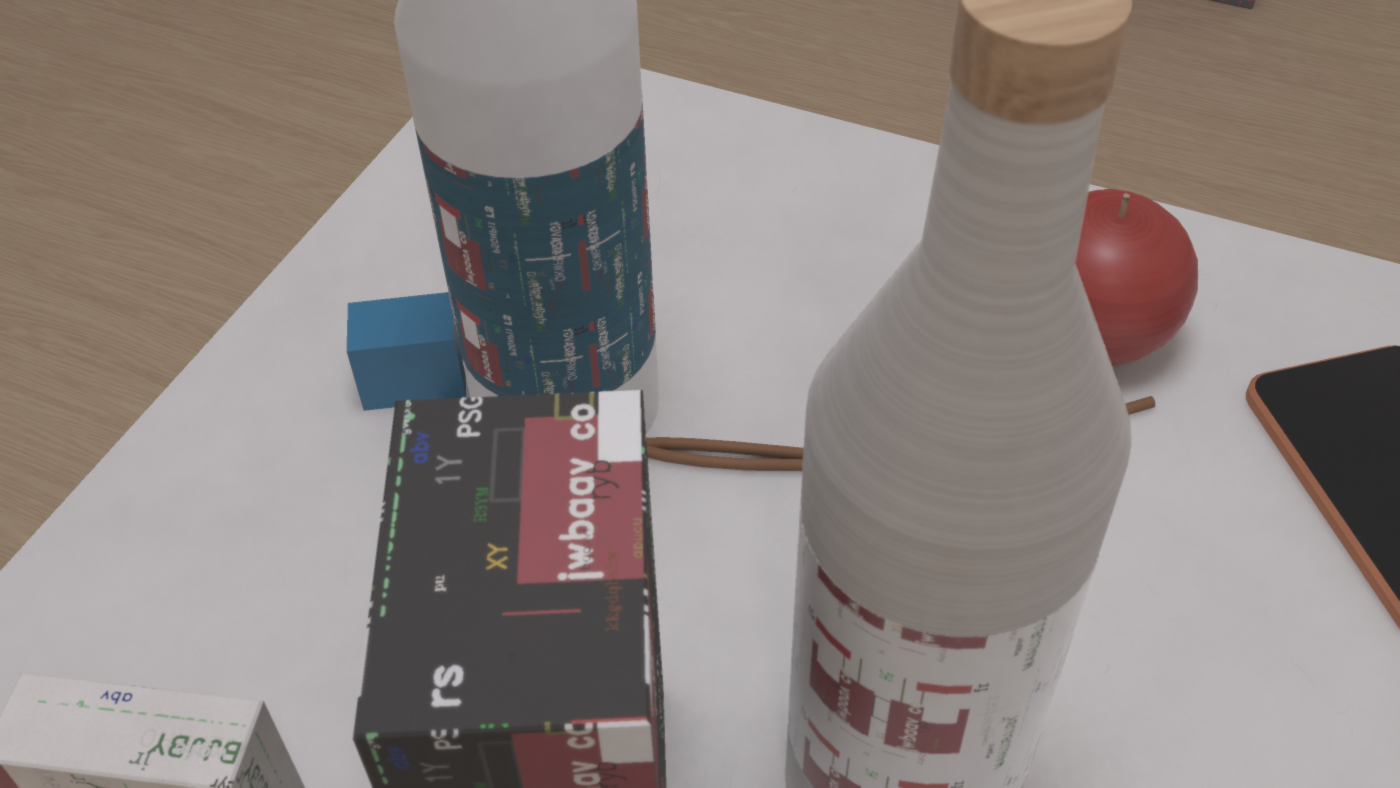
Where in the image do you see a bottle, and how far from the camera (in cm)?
(965,436), 30.9 cm

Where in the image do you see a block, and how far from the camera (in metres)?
[404,350], 0.573 metres

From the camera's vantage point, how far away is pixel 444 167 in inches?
18.46

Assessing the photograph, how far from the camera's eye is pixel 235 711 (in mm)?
401

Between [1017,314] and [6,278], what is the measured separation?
1.510 m

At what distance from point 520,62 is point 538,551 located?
0.511 ft

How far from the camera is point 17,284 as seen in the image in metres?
1.561

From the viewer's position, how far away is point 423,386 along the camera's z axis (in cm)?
59.0

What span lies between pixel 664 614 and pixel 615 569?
0.594 ft

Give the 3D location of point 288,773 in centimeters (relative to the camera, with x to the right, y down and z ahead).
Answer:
(-12.0, 11.1, 42.8)

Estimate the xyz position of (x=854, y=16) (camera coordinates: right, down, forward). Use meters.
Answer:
(0.196, -0.480, 1.860)

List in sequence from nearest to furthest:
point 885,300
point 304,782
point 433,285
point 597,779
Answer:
point 885,300, point 597,779, point 304,782, point 433,285

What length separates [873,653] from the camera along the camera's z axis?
364 millimetres

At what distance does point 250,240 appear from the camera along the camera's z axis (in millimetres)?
1601

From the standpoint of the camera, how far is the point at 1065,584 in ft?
1.127

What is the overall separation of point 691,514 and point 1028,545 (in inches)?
9.82

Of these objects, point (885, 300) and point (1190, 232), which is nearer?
point (885, 300)

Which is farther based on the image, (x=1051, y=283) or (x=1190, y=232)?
(x=1190, y=232)

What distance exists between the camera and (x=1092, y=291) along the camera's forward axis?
1.840 ft
